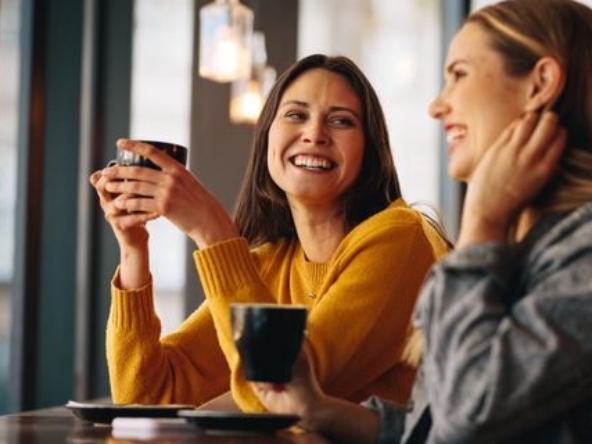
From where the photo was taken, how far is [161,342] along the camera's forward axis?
6.90 ft

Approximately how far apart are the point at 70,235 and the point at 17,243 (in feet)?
1.26

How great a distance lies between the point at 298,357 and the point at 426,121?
3.76 meters

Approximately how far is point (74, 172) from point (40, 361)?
733mm

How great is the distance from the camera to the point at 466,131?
1.41m

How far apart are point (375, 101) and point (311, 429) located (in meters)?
0.80

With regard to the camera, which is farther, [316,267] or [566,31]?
[316,267]

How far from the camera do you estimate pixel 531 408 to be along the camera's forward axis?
45.9 inches

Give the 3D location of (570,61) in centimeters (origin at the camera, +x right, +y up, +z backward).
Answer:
(34, 20, -137)

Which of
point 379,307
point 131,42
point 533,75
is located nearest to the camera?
point 533,75

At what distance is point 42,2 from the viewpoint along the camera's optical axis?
4091mm

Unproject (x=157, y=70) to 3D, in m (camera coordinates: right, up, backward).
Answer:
(-0.60, 0.66, -4.90)

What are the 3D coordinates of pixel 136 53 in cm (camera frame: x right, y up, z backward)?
(-69, 72, -484)

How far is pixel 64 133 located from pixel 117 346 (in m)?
2.42

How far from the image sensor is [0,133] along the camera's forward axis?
151 inches

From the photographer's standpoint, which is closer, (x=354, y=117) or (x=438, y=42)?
(x=354, y=117)

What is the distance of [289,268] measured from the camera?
2.17 m

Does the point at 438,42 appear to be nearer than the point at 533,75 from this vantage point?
No

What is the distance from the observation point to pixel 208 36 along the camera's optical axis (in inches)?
164

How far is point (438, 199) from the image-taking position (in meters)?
5.13

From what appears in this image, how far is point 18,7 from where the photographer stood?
3958mm

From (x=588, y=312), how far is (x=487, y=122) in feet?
1.05

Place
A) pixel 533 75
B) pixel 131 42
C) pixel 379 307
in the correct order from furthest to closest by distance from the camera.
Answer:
pixel 131 42 > pixel 379 307 > pixel 533 75
